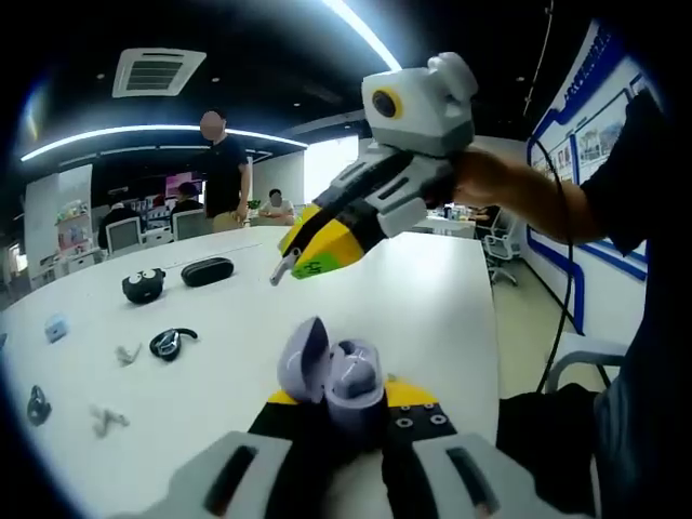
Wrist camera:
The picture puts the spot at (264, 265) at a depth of 384 millimetres.
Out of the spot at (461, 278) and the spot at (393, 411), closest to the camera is the spot at (393, 411).
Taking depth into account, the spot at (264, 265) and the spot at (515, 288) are 2729 millimetres apart.
